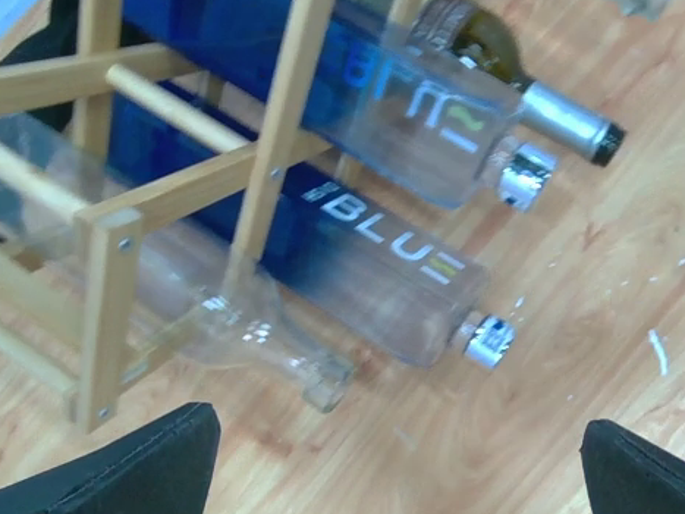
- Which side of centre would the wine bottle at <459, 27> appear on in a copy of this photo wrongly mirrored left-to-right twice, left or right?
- Right
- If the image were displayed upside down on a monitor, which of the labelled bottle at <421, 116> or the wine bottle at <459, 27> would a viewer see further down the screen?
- The wine bottle
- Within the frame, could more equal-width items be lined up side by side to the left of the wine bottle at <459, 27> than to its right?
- Yes
